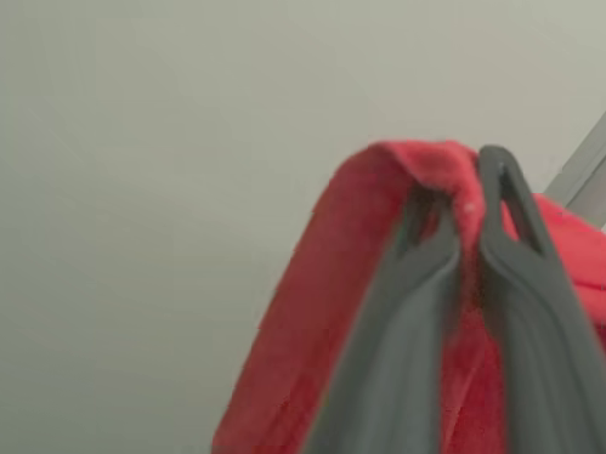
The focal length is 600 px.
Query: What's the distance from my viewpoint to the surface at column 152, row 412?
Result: 52.7 cm
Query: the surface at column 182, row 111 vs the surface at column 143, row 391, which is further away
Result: the surface at column 143, row 391
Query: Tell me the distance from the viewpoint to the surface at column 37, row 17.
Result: 38.7 cm
